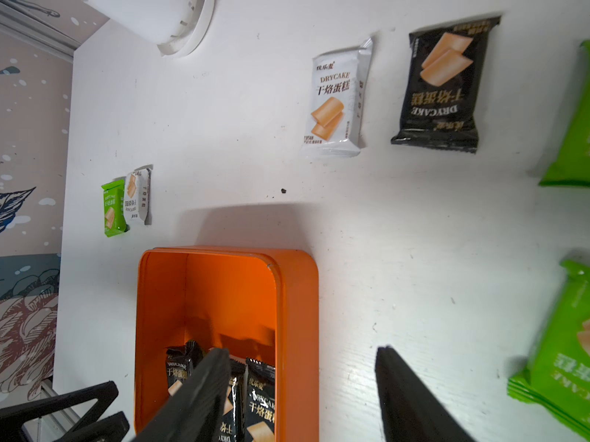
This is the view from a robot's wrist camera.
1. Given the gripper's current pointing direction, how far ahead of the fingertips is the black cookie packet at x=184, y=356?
4.1 inches
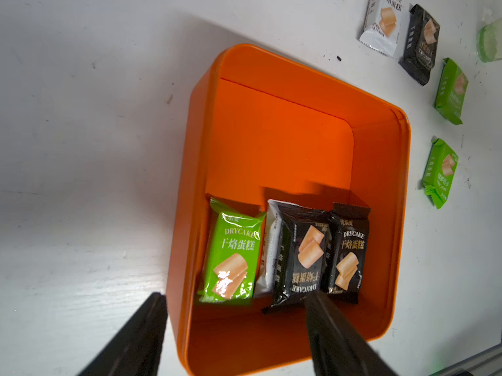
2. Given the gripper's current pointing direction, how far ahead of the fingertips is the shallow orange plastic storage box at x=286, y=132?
5.6 inches
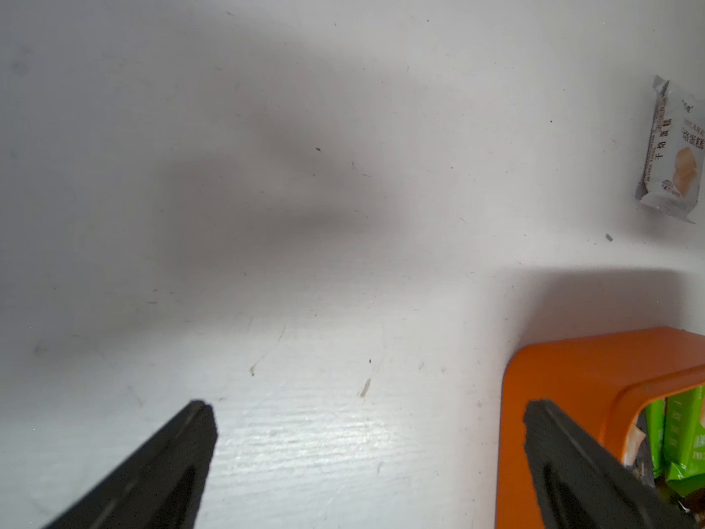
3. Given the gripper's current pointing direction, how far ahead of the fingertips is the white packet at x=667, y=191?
5.9 inches
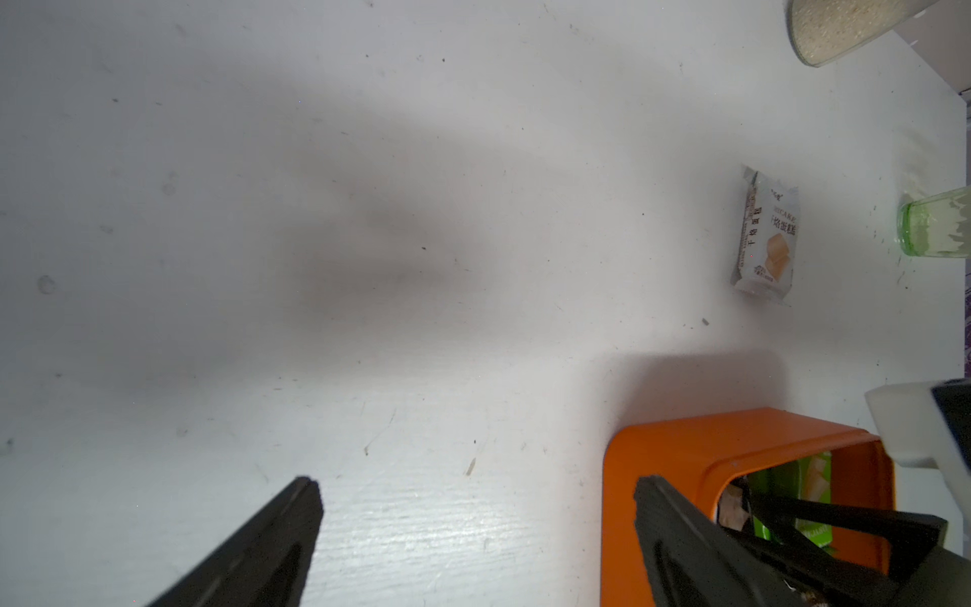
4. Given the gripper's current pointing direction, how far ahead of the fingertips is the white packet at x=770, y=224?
7.1 inches
